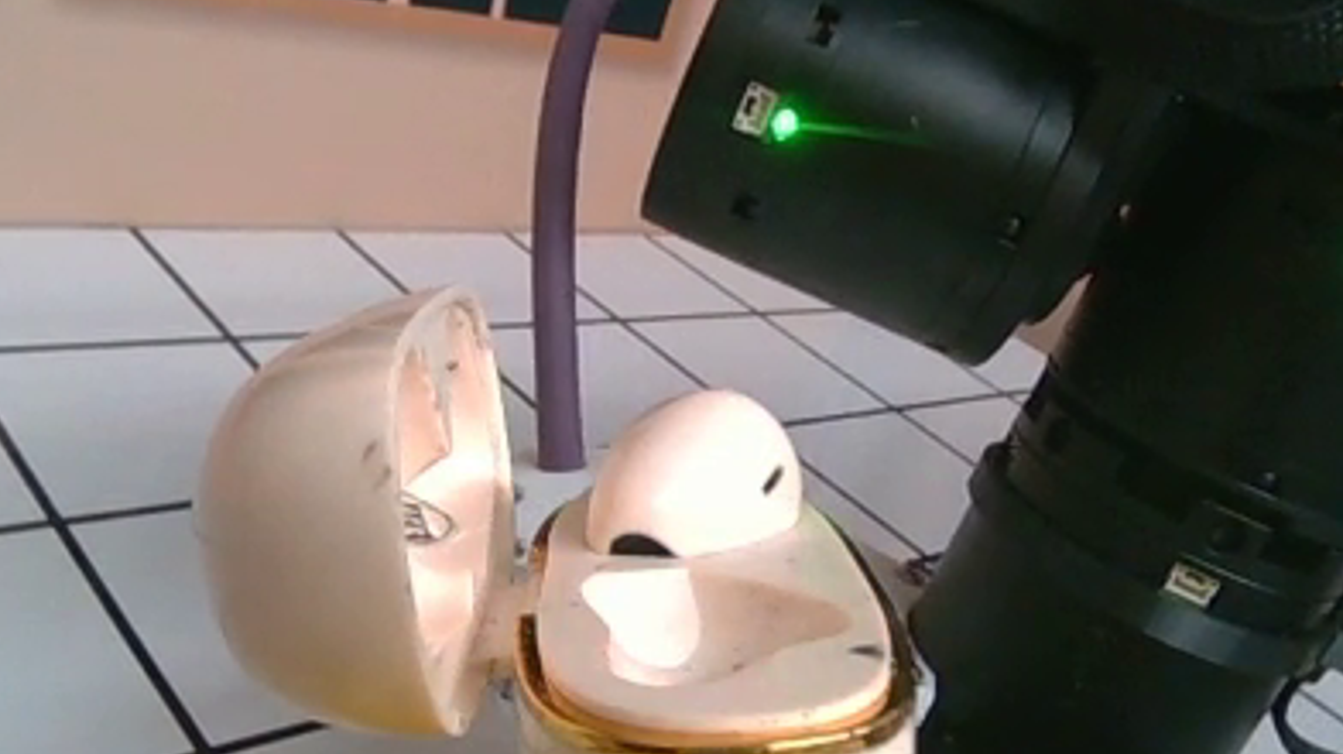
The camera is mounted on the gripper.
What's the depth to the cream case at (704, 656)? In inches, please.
3
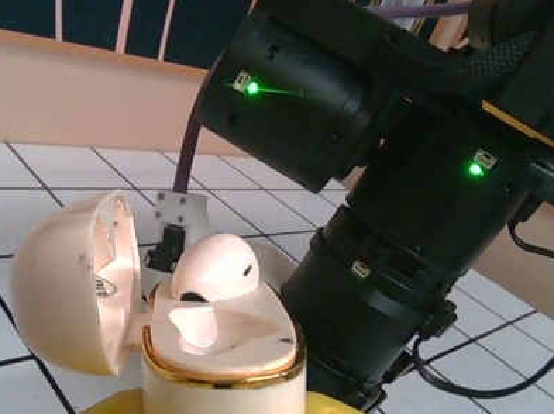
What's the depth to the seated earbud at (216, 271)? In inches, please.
4
